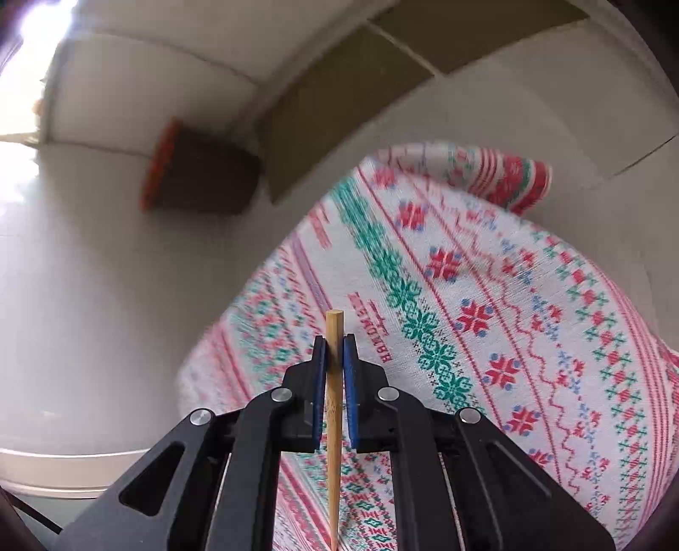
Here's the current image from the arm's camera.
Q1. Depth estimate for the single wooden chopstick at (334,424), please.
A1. around 12.2 cm

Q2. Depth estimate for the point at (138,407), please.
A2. around 39.2 cm

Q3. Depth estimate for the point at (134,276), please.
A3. around 50.7 cm

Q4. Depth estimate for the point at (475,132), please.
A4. around 32.2 cm

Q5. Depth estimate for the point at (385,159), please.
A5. around 15.9 cm

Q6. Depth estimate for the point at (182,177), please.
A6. around 47.2 cm

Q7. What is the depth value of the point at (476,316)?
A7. around 9.8 cm

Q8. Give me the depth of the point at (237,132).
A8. around 66.9 cm

